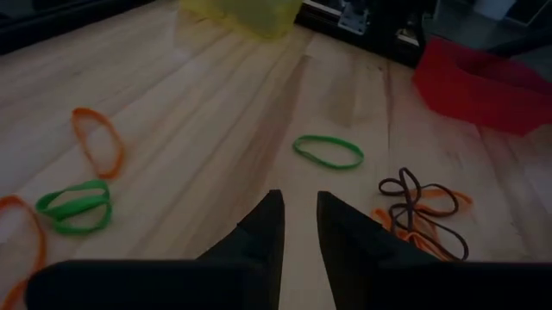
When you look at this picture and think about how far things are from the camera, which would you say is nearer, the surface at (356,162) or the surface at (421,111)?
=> surface at (356,162)
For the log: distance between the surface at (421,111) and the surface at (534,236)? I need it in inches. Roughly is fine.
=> 8
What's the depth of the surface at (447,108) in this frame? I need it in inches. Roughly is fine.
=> 16
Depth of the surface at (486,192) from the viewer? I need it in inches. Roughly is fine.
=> 12
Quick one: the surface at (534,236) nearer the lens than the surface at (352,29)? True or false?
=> True
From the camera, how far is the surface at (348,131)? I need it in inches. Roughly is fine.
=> 12
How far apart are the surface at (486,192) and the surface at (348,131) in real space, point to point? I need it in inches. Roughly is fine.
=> 6
